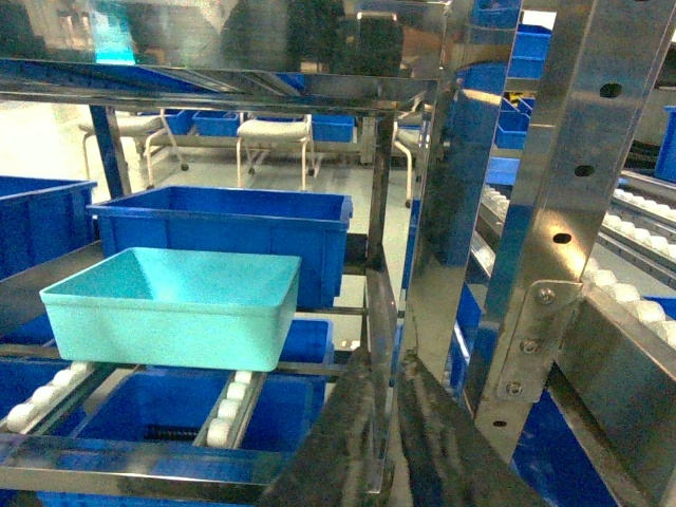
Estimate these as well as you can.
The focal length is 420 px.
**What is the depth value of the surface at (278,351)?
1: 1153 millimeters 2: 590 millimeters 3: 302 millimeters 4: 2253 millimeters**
2

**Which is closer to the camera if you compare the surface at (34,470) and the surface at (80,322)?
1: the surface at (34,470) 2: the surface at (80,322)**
1

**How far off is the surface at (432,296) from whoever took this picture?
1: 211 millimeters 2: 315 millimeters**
2

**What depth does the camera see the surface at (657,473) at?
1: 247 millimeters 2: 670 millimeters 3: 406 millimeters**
1

